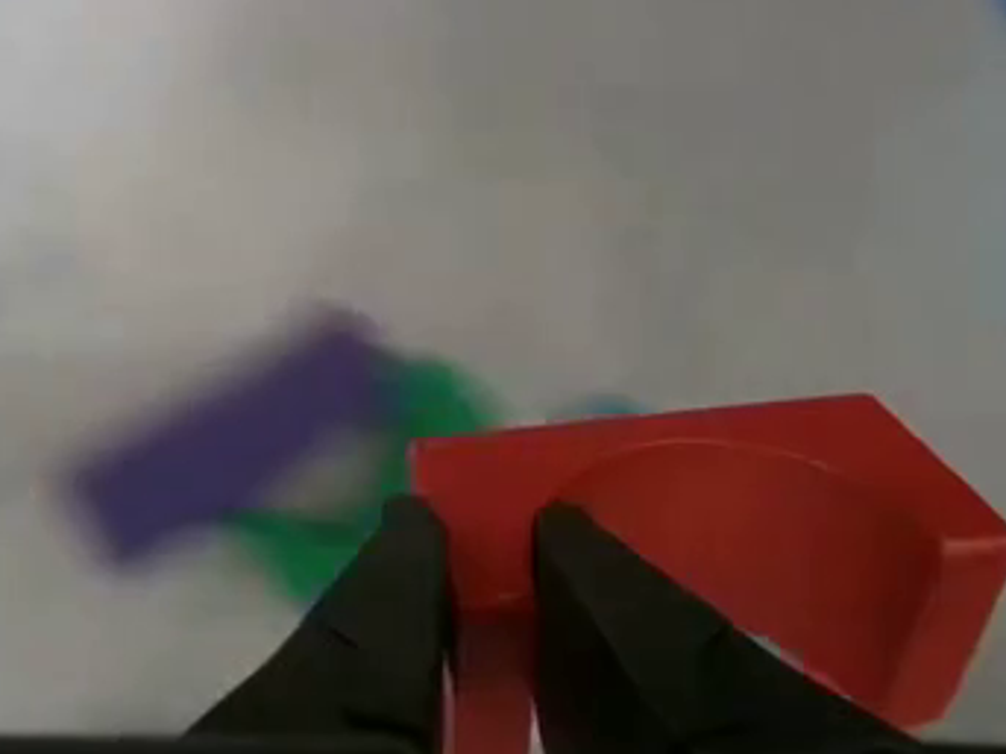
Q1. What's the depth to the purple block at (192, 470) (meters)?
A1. 0.205

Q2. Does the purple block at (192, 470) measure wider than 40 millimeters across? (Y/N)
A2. N.

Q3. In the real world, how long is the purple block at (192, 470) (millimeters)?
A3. 74

